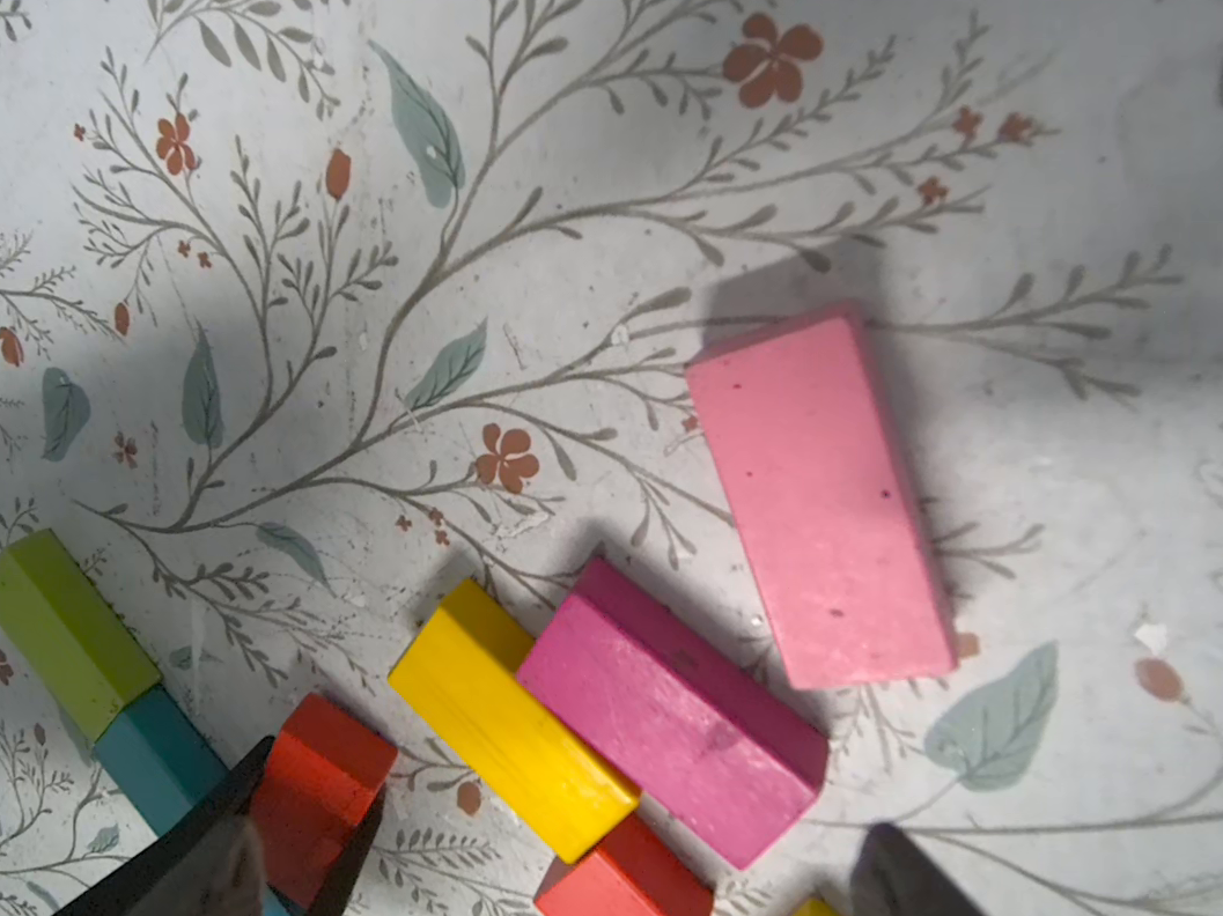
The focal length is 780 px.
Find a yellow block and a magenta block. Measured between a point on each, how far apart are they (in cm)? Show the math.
Yellow block: pixel (455, 684), depth ≈ 17.9 cm
Magenta block: pixel (625, 674), depth ≈ 15.9 cm
Gap in the image plane ≈ 3.8 cm
Depth gap = 17.9 − 15.9 = 2.0 cm
Distance = √(gap in the image plane² + depth gap²) = √(3.8² + 2.0²) = 4.3 cm
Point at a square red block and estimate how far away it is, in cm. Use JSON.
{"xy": [625, 906], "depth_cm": 17.7}
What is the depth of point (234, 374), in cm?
20.0
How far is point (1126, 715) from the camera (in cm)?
13.6
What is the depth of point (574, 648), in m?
0.162
